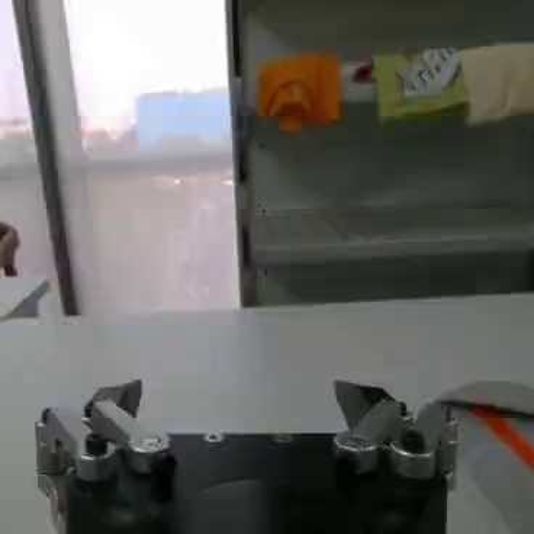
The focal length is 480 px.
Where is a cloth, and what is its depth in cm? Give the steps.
Pixel: (301, 80)
Edges: (259, 93), (340, 93)
Span in pixels = 340 − 259 = 81 px
Actual span ≈ 17.8 cm
Depth = focal length × actual span ÷ span in pixels = 480 × 17.8 ÷ 81 = 105.5 cm
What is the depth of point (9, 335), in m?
0.610
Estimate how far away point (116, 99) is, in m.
1.655
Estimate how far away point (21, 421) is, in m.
0.428
